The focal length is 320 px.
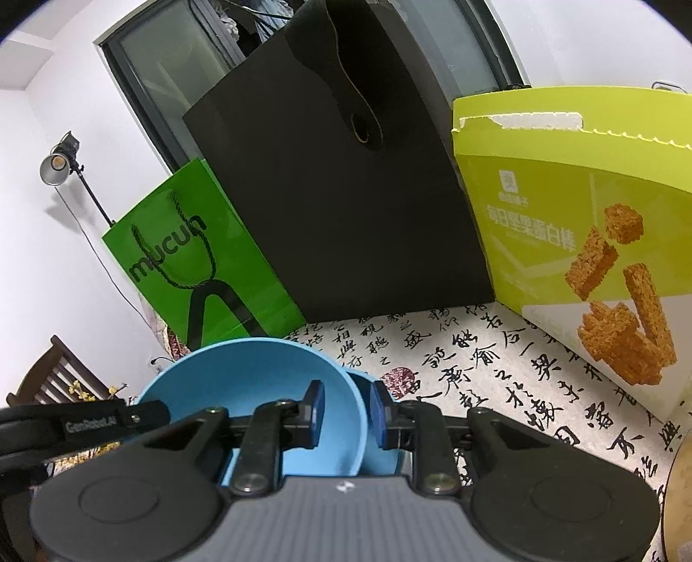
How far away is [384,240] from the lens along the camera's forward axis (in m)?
0.32

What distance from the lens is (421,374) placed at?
29.2 centimetres

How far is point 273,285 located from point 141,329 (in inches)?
64.06

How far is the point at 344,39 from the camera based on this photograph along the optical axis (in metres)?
0.19

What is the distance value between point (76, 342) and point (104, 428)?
147.9 centimetres

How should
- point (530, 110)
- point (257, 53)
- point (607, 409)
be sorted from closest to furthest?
point (530, 110), point (607, 409), point (257, 53)

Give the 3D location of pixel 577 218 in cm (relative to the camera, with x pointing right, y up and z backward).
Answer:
(13.5, 5.5, -14.7)

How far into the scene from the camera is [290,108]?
25.5cm

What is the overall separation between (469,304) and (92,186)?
190.7 cm

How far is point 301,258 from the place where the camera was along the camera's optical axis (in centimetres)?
38.3

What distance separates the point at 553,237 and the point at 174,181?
405mm

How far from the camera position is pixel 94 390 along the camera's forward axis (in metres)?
1.02

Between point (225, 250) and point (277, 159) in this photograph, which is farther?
point (225, 250)

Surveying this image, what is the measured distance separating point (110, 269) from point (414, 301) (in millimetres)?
1889

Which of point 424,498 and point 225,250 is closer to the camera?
point 424,498

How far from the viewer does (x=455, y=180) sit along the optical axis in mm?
246

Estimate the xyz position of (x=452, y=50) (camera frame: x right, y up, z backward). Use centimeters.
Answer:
(70.8, 176.7, -155.1)

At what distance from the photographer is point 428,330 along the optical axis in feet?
1.09

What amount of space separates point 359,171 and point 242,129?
0.14 m

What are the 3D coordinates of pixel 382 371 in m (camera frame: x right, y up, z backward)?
(0.035, -0.060, -0.321)

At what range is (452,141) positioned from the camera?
0.24 m

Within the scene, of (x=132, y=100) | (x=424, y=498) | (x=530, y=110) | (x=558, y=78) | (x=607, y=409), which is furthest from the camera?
(x=558, y=78)

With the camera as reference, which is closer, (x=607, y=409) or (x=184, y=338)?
(x=607, y=409)
